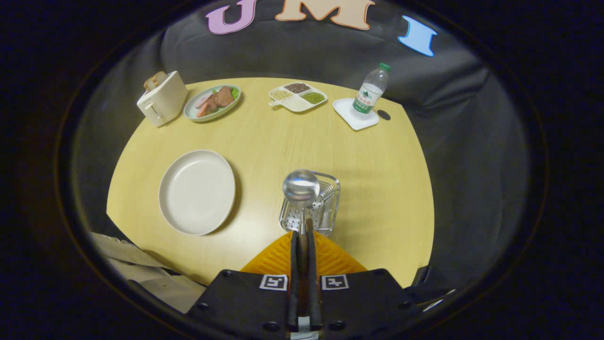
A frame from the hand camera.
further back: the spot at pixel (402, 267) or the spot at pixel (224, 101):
The spot at pixel (224, 101)
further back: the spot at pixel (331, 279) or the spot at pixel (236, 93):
The spot at pixel (236, 93)
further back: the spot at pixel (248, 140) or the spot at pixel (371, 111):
The spot at pixel (371, 111)
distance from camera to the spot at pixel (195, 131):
368 millimetres
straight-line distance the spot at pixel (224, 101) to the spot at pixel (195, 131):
143 millimetres
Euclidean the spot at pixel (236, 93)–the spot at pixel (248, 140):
249 millimetres
